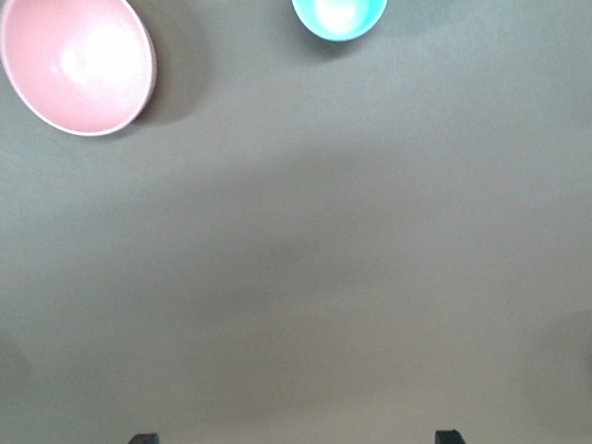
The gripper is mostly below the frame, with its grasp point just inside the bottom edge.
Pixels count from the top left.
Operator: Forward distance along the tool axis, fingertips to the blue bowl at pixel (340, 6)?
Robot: About 293 mm, forward only.
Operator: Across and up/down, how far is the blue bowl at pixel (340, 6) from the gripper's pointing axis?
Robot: Go 22 mm right and 266 mm up.
